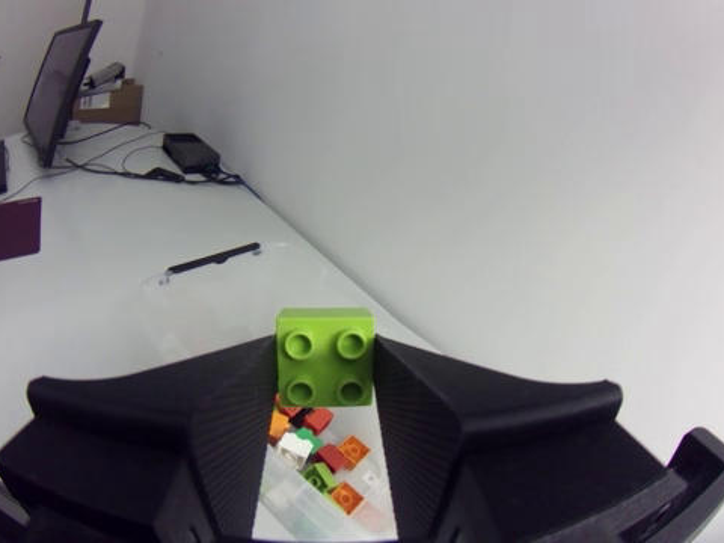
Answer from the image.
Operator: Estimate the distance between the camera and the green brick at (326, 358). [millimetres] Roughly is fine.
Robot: 105mm.
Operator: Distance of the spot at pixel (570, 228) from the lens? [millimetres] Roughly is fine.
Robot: Roughly 409mm.
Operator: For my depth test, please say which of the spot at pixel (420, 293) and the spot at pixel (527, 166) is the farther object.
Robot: Looks like the spot at pixel (420, 293).
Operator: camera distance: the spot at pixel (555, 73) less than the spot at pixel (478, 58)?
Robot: Yep.
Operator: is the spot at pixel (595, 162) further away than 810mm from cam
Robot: Nope.
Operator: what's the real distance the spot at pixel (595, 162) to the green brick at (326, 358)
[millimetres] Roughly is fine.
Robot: Approximately 447mm.
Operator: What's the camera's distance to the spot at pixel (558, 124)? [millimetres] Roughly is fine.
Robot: Somewhere near 384mm.
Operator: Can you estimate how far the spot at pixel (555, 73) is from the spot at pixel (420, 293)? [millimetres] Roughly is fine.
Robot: I'd say 427mm.
